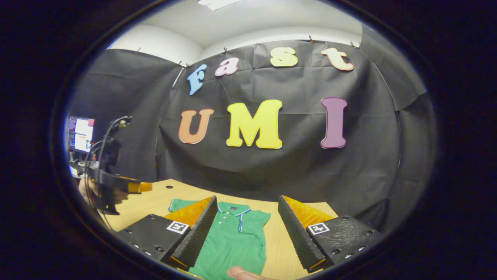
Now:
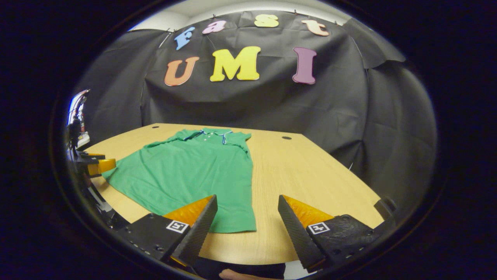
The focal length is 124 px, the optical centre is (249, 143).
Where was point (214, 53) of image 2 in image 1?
[229, 108]
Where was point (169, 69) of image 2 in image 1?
[183, 120]
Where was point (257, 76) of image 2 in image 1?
[279, 144]
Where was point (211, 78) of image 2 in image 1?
[227, 142]
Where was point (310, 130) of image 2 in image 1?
[336, 197]
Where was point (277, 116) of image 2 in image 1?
[302, 188]
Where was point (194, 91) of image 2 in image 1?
[210, 154]
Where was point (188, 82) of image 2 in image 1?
[203, 142]
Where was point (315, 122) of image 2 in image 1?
[342, 189]
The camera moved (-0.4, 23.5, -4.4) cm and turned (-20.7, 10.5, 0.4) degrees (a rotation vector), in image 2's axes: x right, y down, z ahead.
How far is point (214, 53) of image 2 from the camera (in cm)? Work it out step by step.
In image 1: (229, 108)
Lens distortion: too large to triangulate
Depth ≈ 66.0 cm
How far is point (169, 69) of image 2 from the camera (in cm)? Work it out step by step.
In image 1: (183, 120)
Lens distortion: too large to triangulate
Depth ≈ 71.2 cm
